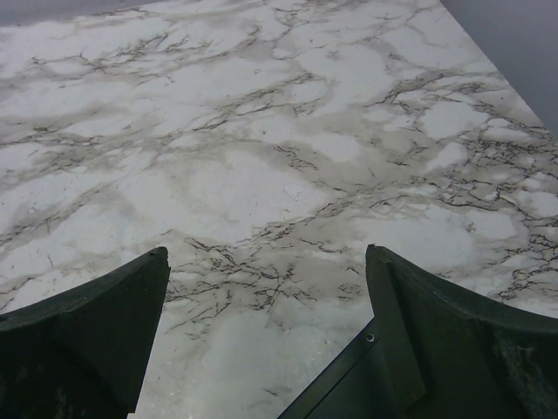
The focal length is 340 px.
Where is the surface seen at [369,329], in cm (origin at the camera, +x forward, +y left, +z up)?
(18.3, -4.7, -6.3)

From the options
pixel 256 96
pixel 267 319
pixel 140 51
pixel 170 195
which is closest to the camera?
pixel 267 319

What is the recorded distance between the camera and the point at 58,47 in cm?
38.1

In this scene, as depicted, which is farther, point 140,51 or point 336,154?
point 140,51

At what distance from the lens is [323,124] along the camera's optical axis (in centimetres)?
29.3

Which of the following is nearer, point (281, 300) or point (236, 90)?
point (281, 300)

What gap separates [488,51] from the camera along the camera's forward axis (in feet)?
1.17

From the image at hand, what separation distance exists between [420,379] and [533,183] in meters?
0.22

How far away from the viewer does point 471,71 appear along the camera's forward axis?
0.32 metres

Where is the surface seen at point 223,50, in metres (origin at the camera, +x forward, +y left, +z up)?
(0.359, 0.061, 0.171)

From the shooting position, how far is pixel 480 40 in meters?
0.37

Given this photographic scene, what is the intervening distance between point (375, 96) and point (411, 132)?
5.2cm

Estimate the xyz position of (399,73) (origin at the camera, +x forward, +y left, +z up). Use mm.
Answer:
(324, -113, 132)

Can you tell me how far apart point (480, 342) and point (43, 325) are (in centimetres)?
9.0

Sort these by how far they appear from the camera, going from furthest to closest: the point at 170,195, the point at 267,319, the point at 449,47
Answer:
the point at 449,47
the point at 170,195
the point at 267,319

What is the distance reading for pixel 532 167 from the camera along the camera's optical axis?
0.846 ft

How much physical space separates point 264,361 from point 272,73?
26.0 cm

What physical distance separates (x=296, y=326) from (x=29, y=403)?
0.501 feet

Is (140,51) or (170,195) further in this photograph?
(140,51)

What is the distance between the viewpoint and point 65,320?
76 millimetres

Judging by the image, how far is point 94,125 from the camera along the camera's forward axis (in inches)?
12.13

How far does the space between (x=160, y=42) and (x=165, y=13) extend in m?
0.06

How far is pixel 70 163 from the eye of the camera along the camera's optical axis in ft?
0.93
